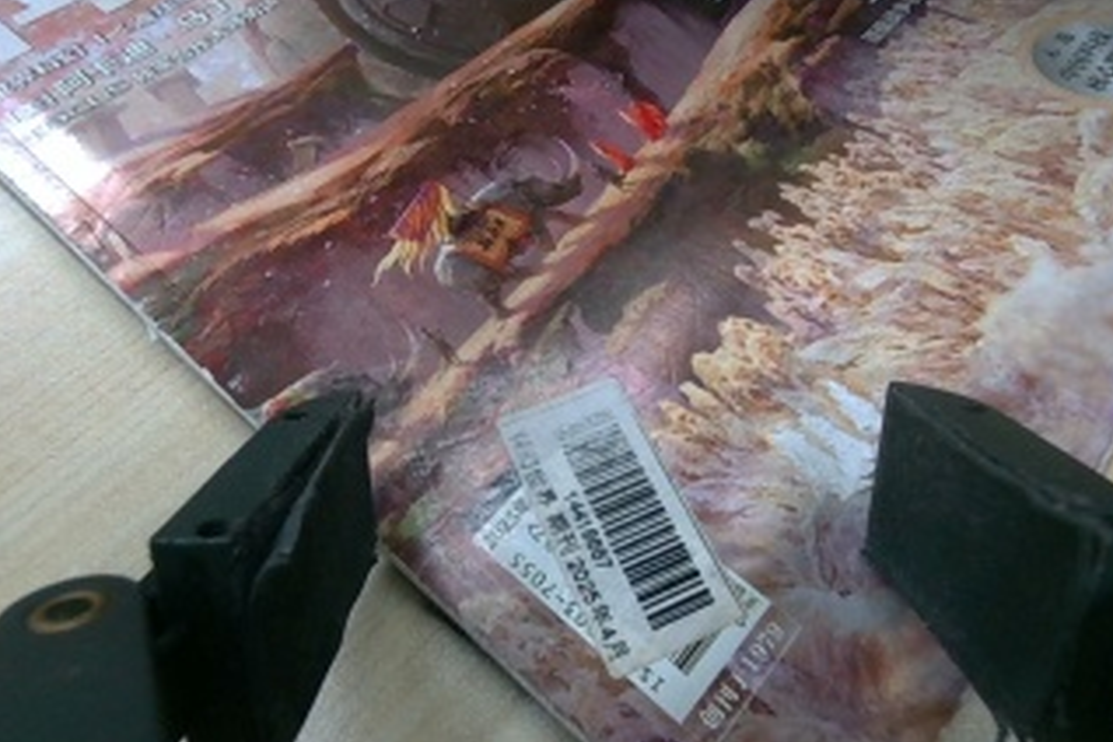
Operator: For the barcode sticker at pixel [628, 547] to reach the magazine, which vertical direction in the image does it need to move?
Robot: Up.
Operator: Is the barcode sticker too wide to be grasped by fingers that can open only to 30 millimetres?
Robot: No.
